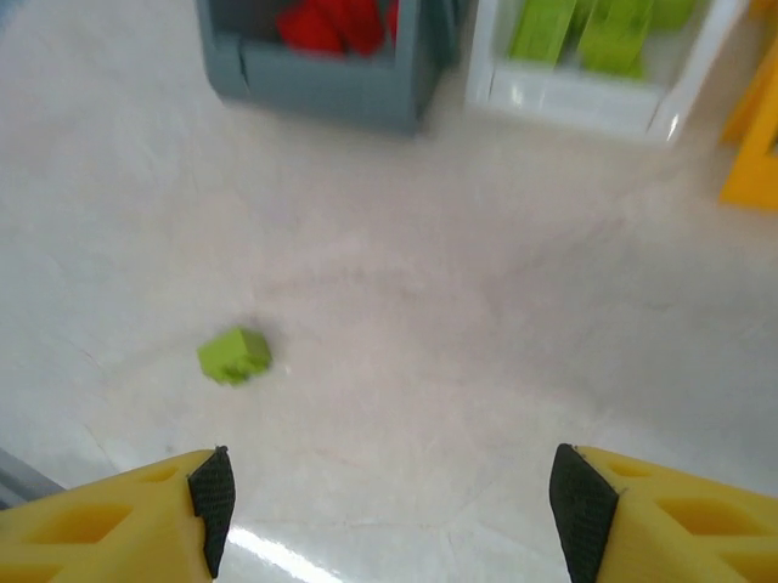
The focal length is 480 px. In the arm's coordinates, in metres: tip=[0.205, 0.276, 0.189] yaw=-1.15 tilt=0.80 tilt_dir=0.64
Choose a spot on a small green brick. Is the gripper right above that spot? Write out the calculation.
Small green brick: pixel (236, 355)
Going straight down, the gripper lands at: (465, 458)
Gap right in the image ≈ -0.126 m
Gap up in the image ≈ 0.059 m
Image right, in the arm's axes = (cos(yaw), sin(yaw)) = (cos(-1.15), sin(-1.15)) = (0.408, -0.913)
Image up, in the arm's axes = (-sin(yaw), cos(yaw)) = (0.913, 0.408)
Move = gap right * image right + gap up * image up = -0.126 * (0.408, -0.913) + 0.059 * (0.913, 0.408) = (0.002, 0.139) m
Goal = tip + move = (0.205, 0.276) + (0.002, 0.139) = (0.207, 0.415) m
Distance to move = sqrt(0.002^2 + 0.139^2) = 0.139 m
Lined up (within 0.02 m)? 0.139 >= 0.02, so no
